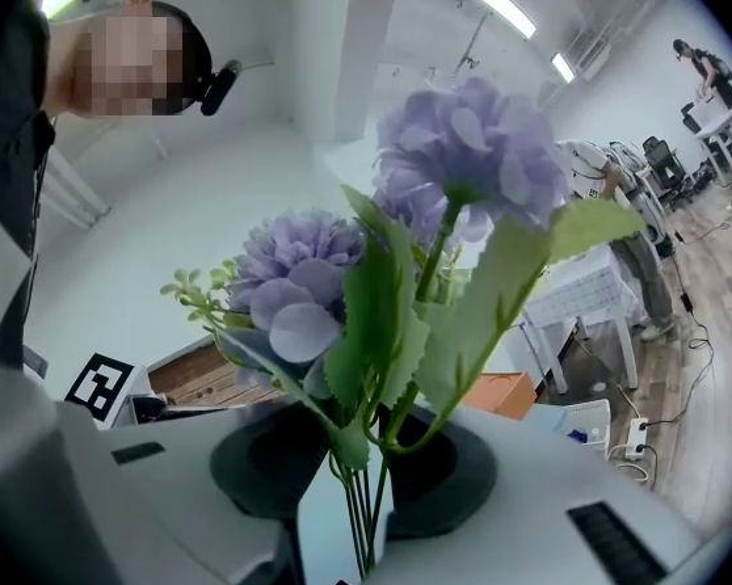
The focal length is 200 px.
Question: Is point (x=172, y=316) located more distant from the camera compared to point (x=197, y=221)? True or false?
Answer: false

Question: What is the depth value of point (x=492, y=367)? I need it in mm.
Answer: It's roughly 889mm from the lens.

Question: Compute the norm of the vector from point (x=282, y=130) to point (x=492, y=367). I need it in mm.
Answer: About 2193mm, straight-line.

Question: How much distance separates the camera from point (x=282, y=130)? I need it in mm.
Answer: Around 1270mm.

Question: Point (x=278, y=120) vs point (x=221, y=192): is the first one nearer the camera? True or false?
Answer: false

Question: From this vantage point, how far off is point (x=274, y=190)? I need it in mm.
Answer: 1069mm, roughly.

